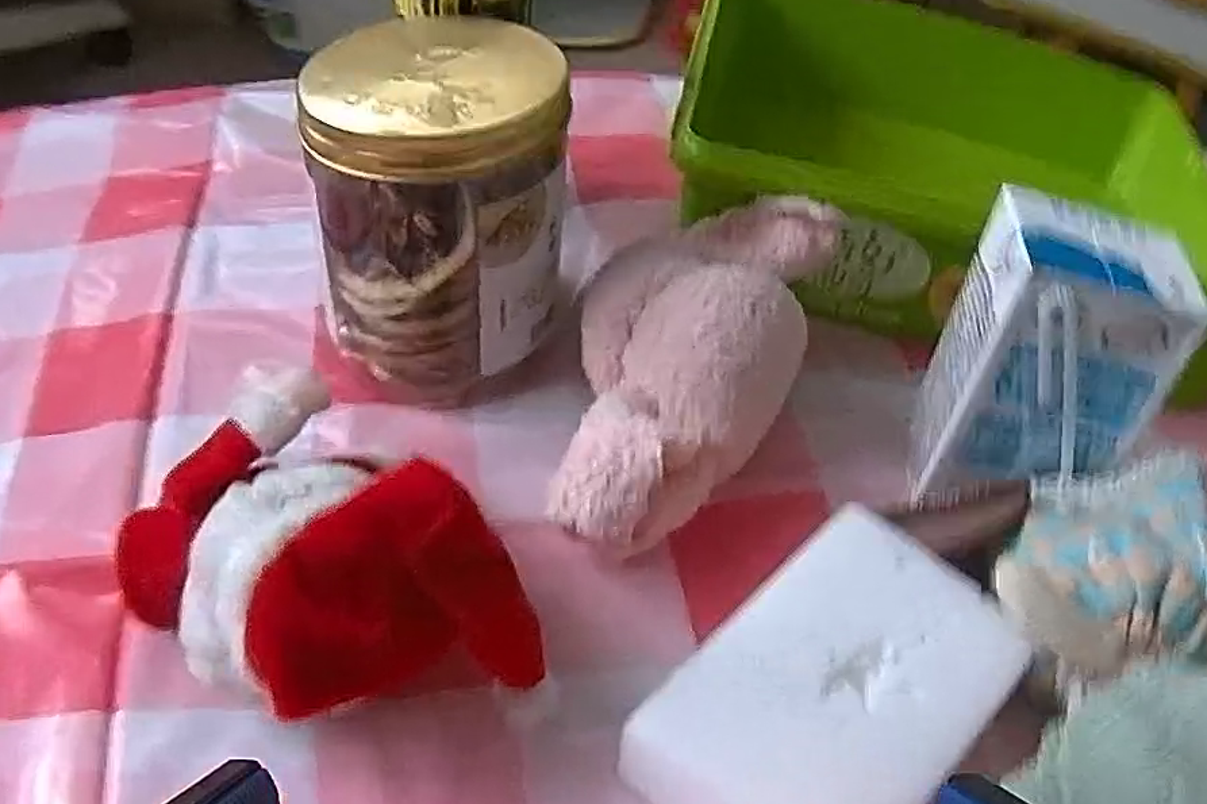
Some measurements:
Measure the width of the pink plush toy at (692, 322) from the image.
(A) 66mm
(B) 100mm
A
Looking at this photo, is the white foam block at (804, 737) or the pink plush toy at (692, 322) farther from where the picture was taken?
(A) the pink plush toy
(B) the white foam block
A
